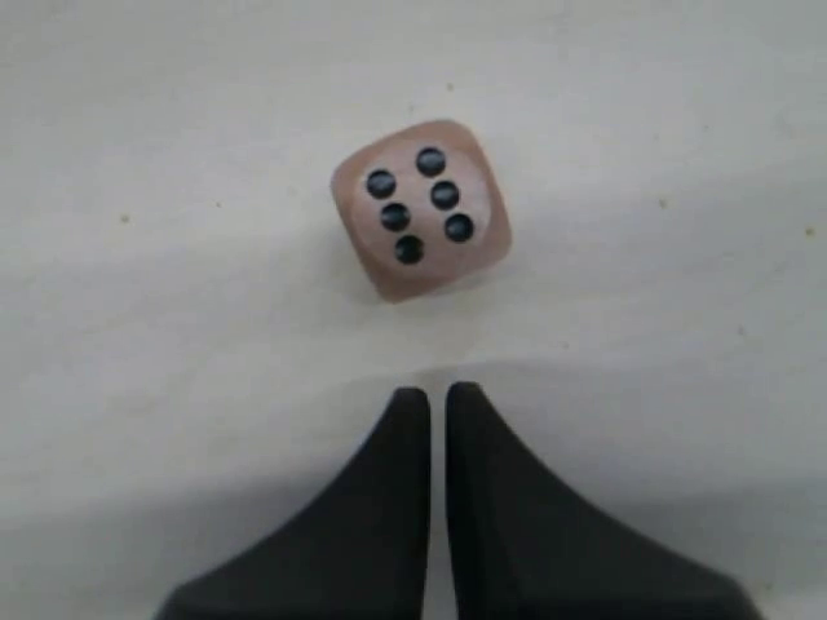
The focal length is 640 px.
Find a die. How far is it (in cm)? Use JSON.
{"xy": [418, 196], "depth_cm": 11.7}
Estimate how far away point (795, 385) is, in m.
0.14
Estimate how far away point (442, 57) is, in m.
0.14
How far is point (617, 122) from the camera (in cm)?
14.3
